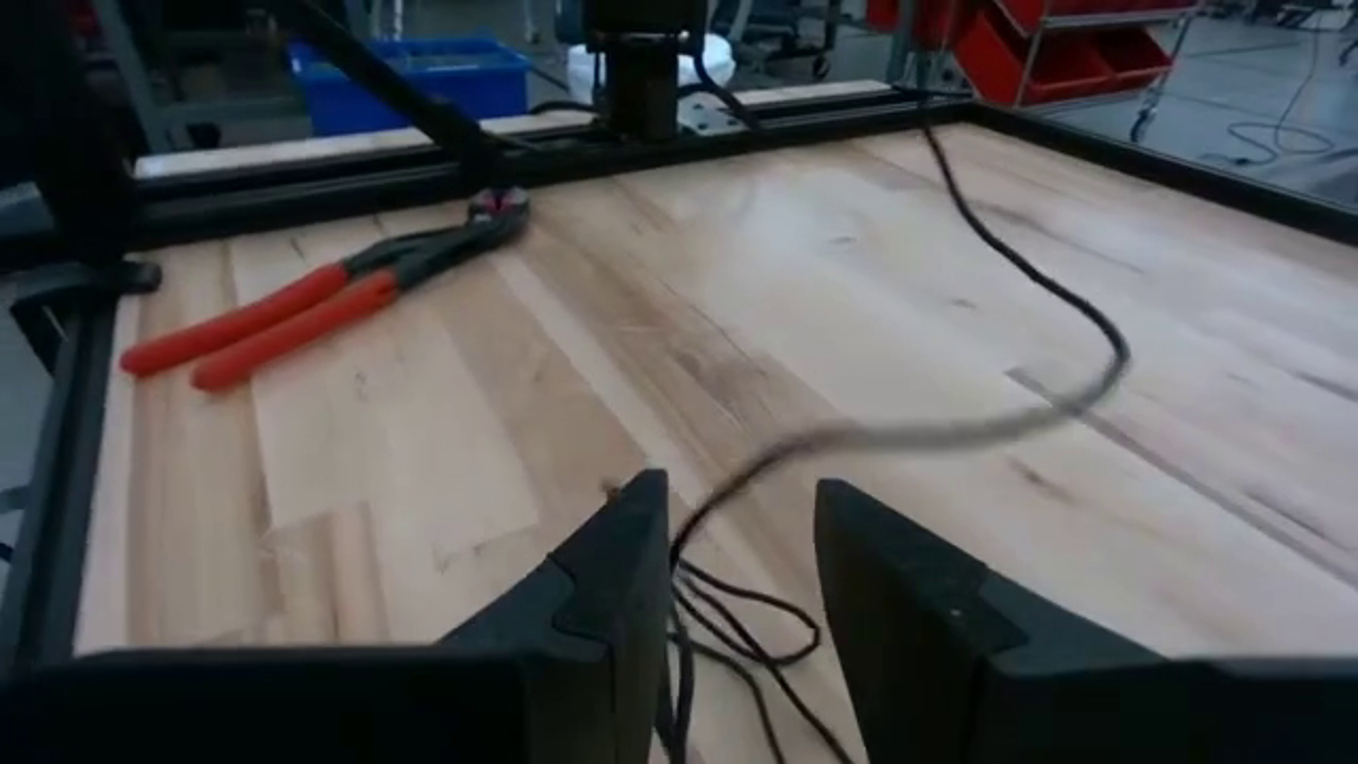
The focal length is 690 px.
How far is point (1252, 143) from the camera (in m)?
3.328
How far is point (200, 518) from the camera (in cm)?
23.5
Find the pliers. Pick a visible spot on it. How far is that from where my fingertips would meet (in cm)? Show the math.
Where the fingertips would meet: at (749, 502), depth ≈ 10.9 cm
Pliers: at (351, 287), depth ≈ 37.0 cm
Forward = object depth − fingertip depth = 37.0 − 10.9 = 26.1 cm
Right of the fingertips ≈ -19.0 cm
Down from the fingertips ≈ -7.1 cm
Distance = √(forward² + right² + down²) = √(26.1² + (-19.0)² + (-7.1)²) = 33.1 cm
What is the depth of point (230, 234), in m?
0.415
